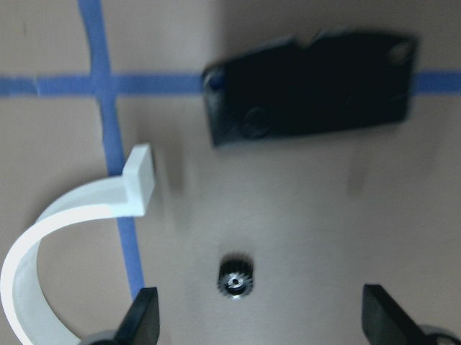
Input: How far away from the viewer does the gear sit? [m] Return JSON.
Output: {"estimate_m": 0.197}
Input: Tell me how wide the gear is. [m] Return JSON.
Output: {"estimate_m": 0.021}
